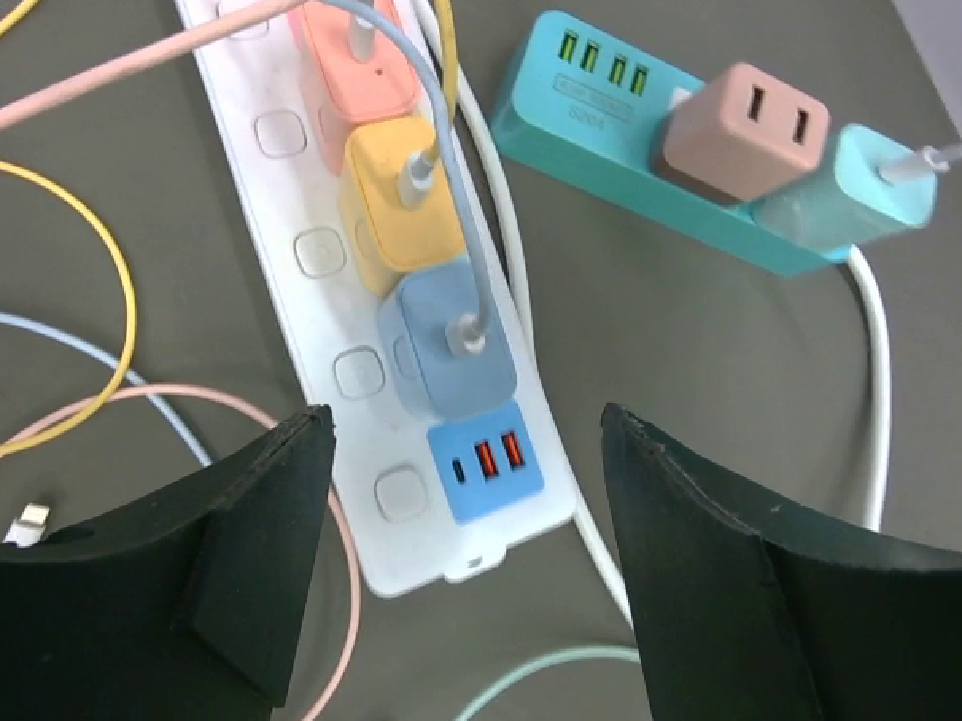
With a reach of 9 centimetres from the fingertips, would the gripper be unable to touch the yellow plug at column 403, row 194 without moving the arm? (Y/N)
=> N
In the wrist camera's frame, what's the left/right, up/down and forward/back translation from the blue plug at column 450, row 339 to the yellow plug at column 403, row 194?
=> Left 1.3 centimetres, then up 3.8 centimetres, then forward 0.1 centimetres
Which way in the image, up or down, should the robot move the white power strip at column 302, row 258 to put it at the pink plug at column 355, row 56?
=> Up
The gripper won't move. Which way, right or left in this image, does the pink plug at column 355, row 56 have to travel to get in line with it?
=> Right
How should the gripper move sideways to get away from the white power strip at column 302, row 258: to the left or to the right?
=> Right
